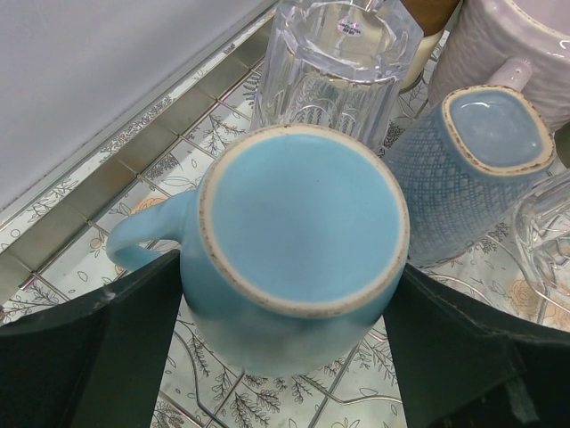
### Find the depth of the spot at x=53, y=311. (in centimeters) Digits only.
8.5

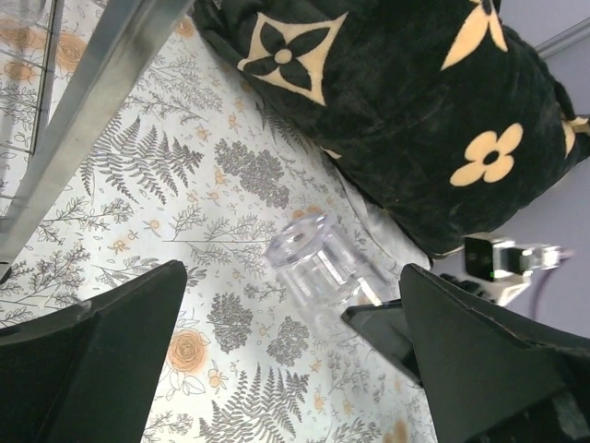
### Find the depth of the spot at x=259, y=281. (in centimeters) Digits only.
43.5

